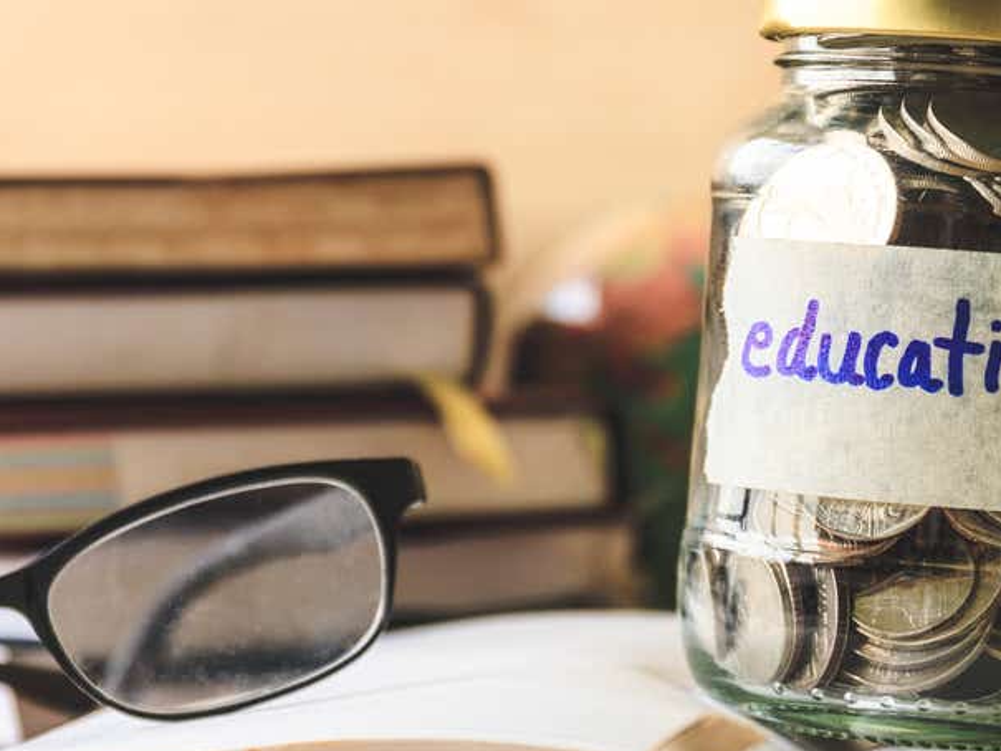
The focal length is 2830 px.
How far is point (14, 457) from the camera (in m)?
0.563
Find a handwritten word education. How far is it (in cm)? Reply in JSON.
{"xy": [915, 359], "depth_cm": 42.1}
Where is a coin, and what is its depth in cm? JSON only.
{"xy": [828, 196], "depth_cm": 42.7}
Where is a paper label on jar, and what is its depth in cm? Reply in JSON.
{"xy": [925, 376], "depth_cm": 42.1}
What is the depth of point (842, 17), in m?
0.425
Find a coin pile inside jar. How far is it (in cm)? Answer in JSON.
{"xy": [960, 558], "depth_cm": 42.2}
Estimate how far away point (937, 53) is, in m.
0.427
